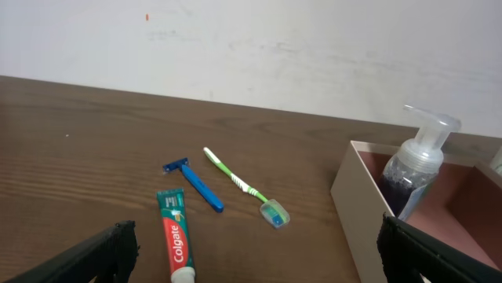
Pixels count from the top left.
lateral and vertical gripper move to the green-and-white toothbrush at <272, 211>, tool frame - Right 2.4 centimeters; down 14.7 centimeters.
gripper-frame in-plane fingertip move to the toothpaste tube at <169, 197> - Left 10.4 centimeters; down 13.1 centimeters.
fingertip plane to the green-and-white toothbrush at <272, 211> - 17.9 centimeters.
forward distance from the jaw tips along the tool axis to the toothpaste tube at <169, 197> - 18.5 centimeters.
